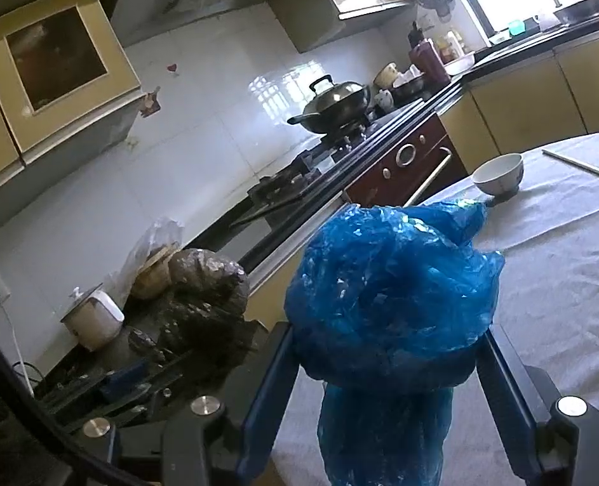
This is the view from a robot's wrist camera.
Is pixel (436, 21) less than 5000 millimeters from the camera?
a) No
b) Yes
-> b
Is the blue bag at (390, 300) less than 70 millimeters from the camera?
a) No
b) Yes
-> a
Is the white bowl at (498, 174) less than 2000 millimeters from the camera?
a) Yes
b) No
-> a
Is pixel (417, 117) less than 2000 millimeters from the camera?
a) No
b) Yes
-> b
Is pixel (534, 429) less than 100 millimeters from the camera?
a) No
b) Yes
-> b
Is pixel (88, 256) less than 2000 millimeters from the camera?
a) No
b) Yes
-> b
